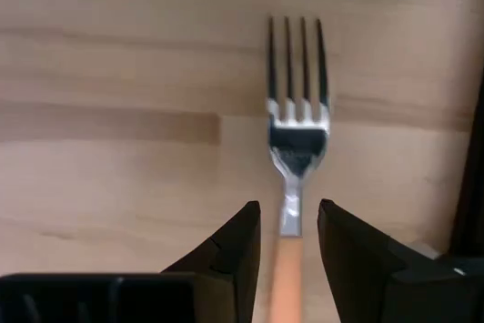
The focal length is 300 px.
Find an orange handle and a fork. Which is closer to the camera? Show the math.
Orange handle: at (286, 308), depth ≈ 14.3 cm
Fork: at (297, 136), depth ≈ 12.1 cm
Depths: 12.1 < 14.3
Answer: fork
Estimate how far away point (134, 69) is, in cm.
12.3
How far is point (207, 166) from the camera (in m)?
0.132
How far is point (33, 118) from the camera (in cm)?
12.4
